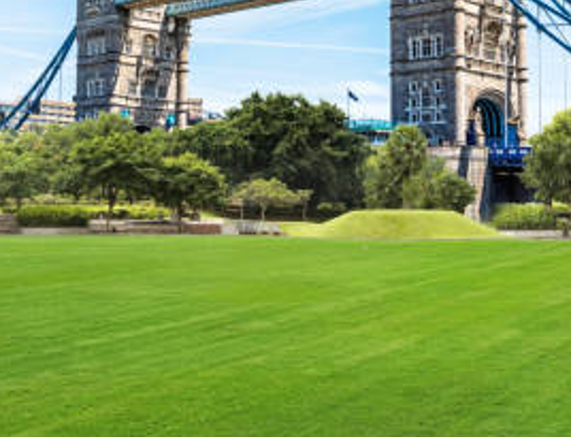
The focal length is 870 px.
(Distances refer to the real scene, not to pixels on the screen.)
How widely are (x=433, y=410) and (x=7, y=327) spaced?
6682 mm

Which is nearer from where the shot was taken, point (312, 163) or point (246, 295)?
point (246, 295)

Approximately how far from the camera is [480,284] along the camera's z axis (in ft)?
58.8

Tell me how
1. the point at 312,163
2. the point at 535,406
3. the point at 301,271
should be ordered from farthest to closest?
the point at 312,163, the point at 301,271, the point at 535,406

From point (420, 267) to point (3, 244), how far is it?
1972cm

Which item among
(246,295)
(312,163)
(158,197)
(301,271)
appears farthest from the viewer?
(312,163)

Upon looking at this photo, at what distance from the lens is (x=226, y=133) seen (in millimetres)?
73160

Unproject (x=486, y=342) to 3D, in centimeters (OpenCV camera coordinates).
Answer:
(250, 152, 1103)

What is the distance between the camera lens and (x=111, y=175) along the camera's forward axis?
56.2m

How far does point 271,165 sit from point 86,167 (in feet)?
62.8

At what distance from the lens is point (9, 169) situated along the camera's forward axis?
63.9m

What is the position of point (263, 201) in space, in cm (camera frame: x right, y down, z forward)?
(-156, -124, 6109)

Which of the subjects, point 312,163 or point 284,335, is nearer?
point 284,335

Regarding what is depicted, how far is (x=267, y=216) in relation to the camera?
7122 centimetres

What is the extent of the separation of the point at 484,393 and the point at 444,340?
9.14 ft

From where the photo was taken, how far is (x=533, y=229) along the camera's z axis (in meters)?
52.6

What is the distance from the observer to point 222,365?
9.56 meters

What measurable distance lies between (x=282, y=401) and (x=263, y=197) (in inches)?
2064

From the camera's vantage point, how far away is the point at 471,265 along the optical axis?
22.9 meters

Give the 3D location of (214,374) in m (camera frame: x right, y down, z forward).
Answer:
(-0.73, 1.57, 9.11)

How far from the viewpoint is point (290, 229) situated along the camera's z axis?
57018 mm

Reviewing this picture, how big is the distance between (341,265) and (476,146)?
5389 centimetres
